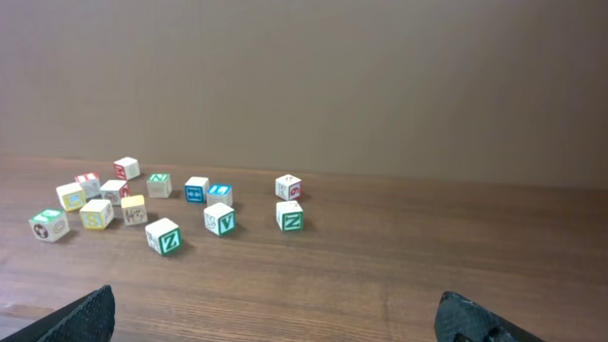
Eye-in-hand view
Operator: How far does the hand have to reach forward to get level with the pale cube at 163,231 in mm?
Robot: 273 millimeters
Operator: gripper to the pale cube at 163,231: go left or go right?
Robot: left
